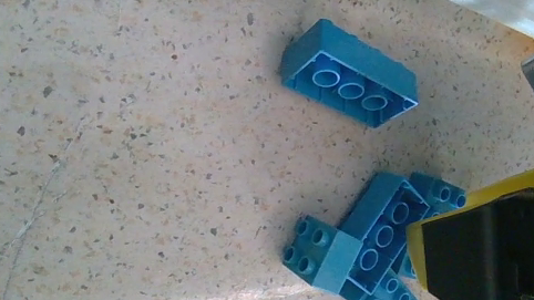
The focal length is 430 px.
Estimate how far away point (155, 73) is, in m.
0.19
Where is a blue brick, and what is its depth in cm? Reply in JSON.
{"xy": [322, 255], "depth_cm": 22.2}
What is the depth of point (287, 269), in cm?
24.5
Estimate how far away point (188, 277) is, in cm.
21.8
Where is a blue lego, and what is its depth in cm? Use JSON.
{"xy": [329, 66], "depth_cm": 19.9}
